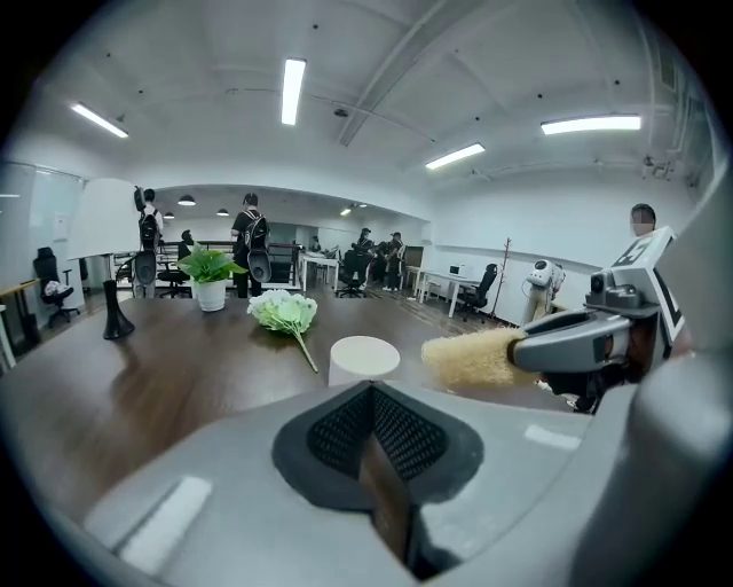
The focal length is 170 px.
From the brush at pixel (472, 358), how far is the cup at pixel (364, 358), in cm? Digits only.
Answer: 11
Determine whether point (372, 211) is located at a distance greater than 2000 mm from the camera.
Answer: Yep.
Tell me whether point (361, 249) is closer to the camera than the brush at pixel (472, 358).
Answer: Nope.
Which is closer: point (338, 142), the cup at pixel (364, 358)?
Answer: cup at pixel (364, 358)
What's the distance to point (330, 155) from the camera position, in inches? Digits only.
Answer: 116
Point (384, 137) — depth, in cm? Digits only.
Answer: 267
